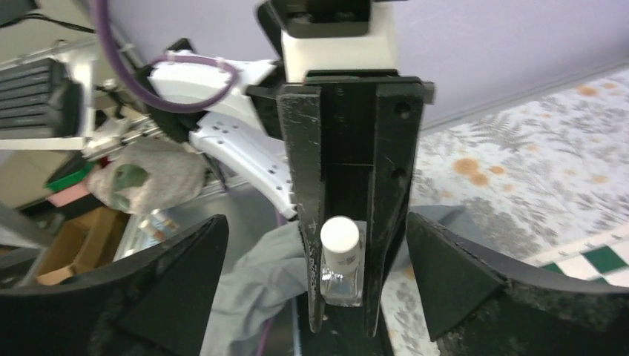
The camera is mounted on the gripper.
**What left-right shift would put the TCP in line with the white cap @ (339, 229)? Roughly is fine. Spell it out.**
One centimetre right.

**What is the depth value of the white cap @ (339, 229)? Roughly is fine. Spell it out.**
Thirteen centimetres.

